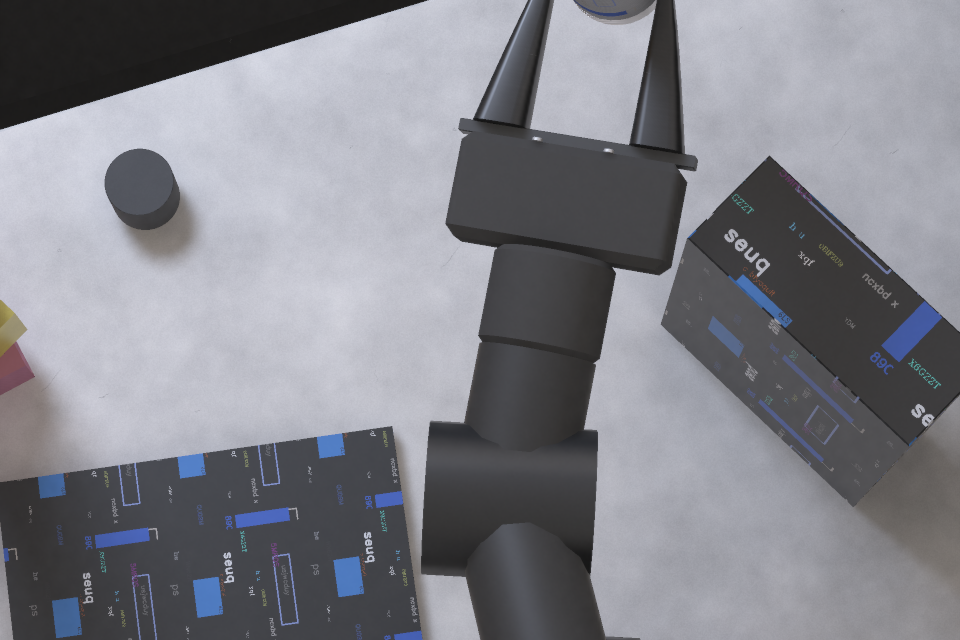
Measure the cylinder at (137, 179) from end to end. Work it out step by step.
Actual span: about 4.7 cm
Edges: (124, 152), (160, 225)
Span in pixels = sqrt((160 - 124)^2 + (225 - 152)^2) = 81 px
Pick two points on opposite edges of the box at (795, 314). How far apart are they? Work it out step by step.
Actual span: about 14.9 cm
Edges: (701, 225), (921, 434)
Span in pixels = sqrt((921 - 701)^2 + (434 - 225)^2) = 303 px
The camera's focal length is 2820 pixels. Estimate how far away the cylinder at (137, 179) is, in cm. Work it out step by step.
Depth = focal length * actual span / span in pixels = 2820 * 4.7 / 81 = 163.6 cm
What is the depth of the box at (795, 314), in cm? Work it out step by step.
Depth = focal length * actual span / span in pixels = 2820 * 14.9 / 303 = 138.7 cm
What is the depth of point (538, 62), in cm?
132.3
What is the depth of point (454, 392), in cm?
160.0
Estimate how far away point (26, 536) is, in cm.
156.9
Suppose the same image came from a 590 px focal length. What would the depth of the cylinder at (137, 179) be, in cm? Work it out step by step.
Depth = focal length * actual span / span in pixels = 590 * 4.7 / 81 = 34.2 cm
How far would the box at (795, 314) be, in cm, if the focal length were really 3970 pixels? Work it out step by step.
Depth = focal length * actual span / span in pixels = 3970 * 14.9 / 303 = 195.2 cm
